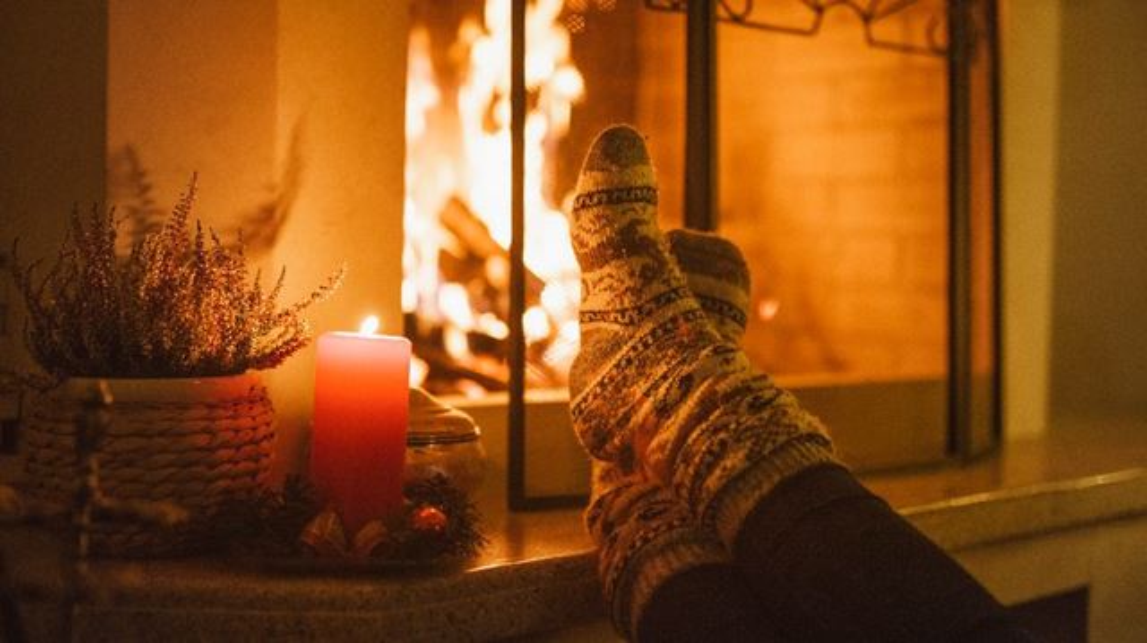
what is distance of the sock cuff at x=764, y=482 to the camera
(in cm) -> 137 centimeters
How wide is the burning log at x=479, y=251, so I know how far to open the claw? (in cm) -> 6 centimeters
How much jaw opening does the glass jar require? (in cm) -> 7 centimeters
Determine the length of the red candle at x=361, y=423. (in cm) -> 15 centimeters
